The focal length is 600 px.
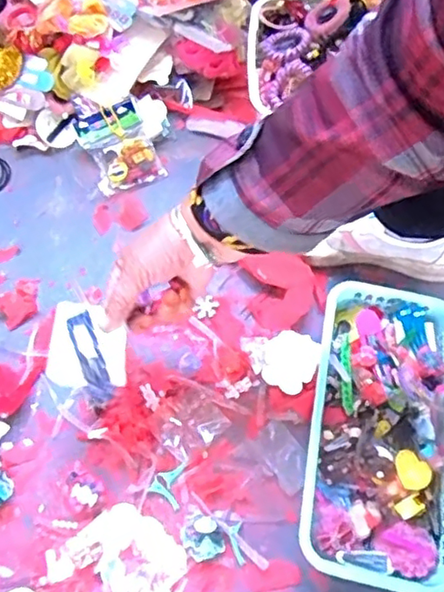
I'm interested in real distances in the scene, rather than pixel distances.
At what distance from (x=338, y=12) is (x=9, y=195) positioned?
43.1 centimetres

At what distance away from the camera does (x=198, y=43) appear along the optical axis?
0.72 m

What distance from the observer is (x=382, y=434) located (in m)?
0.56

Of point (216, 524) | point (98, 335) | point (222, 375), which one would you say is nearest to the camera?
point (98, 335)

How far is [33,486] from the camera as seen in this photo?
1.821 feet

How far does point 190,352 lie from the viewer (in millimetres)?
622

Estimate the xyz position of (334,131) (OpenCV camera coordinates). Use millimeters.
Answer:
(69, -102, 367)

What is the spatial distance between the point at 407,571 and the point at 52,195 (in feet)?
1.71

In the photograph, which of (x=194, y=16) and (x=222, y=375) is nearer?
(x=222, y=375)

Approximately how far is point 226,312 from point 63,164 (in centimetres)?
27.5

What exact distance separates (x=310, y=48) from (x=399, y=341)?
0.33 m

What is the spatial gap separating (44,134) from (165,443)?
0.40 meters

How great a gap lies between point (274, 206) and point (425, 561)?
330 millimetres

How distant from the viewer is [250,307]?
64.8 centimetres

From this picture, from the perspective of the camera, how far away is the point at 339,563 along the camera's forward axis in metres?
0.52

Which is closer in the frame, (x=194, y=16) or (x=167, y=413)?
(x=167, y=413)

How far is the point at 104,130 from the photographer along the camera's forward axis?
711 mm

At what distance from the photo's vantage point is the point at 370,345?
1.997 ft

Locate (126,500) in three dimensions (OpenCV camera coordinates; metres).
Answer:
(-0.087, 0.184, 0.553)

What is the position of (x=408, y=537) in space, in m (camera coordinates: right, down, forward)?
(0.158, 0.204, 0.535)

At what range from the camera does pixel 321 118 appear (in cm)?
37.4

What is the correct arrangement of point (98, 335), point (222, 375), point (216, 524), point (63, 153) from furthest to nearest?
point (63, 153) > point (222, 375) > point (216, 524) > point (98, 335)

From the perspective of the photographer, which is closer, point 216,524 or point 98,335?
point 98,335
